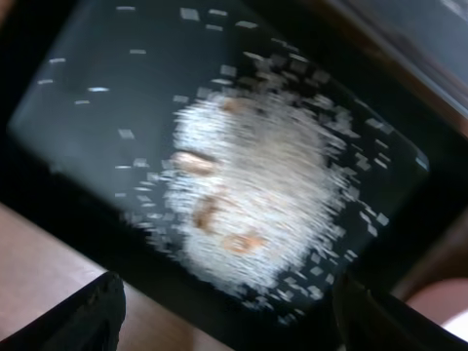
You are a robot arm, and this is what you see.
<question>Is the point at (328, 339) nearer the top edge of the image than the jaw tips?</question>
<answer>No</answer>
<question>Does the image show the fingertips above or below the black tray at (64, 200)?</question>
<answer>Below</answer>
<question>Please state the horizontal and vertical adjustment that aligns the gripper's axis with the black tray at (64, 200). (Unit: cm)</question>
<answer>Left by 11.0 cm, down by 3.7 cm</answer>
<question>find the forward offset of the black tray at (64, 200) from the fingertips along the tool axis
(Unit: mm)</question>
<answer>About 115 mm</answer>
